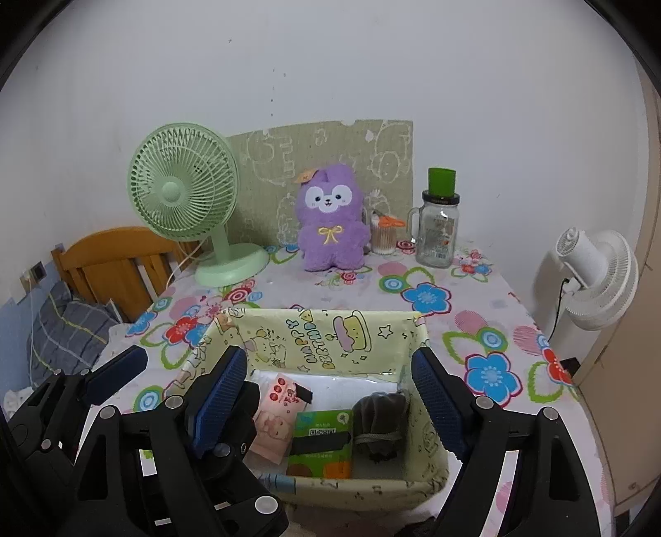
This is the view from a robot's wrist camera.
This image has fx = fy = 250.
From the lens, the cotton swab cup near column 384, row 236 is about 19.7 in away.
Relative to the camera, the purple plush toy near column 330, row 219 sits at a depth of 17.9 in.
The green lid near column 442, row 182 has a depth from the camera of 15.1 in.
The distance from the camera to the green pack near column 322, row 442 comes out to 7.0 in.
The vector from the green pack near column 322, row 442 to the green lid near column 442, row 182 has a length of 16.4 in.
